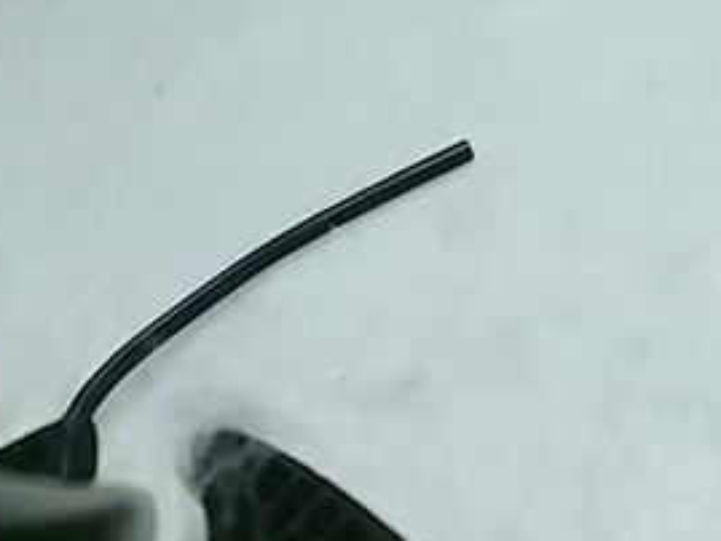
Question: Compare the depth of point <521, 295> and point <17, 65>; which is closer to the camera?
A: point <17, 65> B: point <521, 295>
Answer: B

Question: does point <491, 330> exceed 16 inches in distance from the camera
A: Yes B: No
Answer: B

Question: Find the distance between point <52, 41> and the camera.
A: 14.4 inches B: 8.6 inches
Answer: A

Question: What distance is point <719, 309> from the camera at?
A: 5.6 inches B: 3.0 inches C: 1.7 inches D: 10.2 inches
Answer: D

Question: distance camera point <609, 20>
A: 24.0 inches B: 86.5 inches C: 12.6 inches D: 45.6 inches
Answer: C

Question: Depth reading at point <427, 188>?
A: 16.4 inches B: 11.6 inches C: 8.2 inches D: 23.2 inches
Answer: B

Question: Measure the straight-line distance from point <52, 41> to point <491, 330>.
A: 7.0 inches B: 4.2 inches
Answer: A

